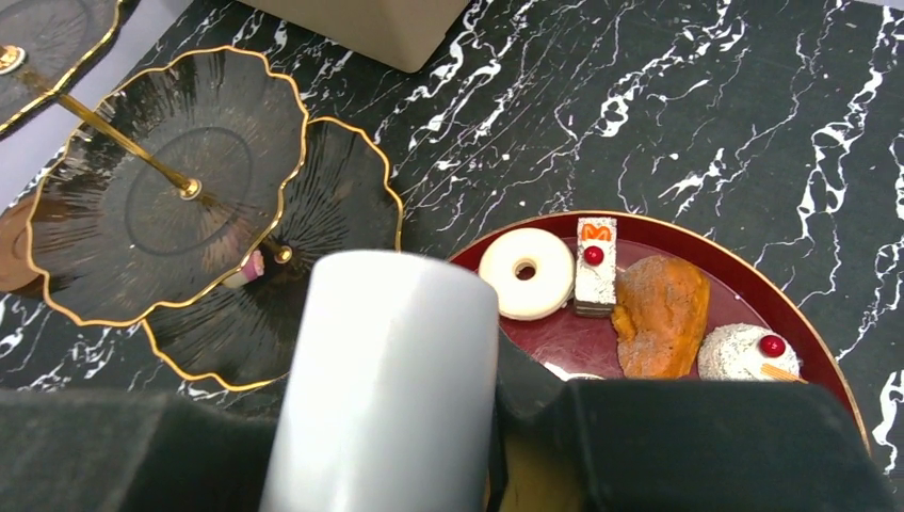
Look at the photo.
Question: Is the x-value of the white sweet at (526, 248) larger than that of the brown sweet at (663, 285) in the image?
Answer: No

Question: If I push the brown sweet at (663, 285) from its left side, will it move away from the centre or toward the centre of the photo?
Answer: Away from the centre

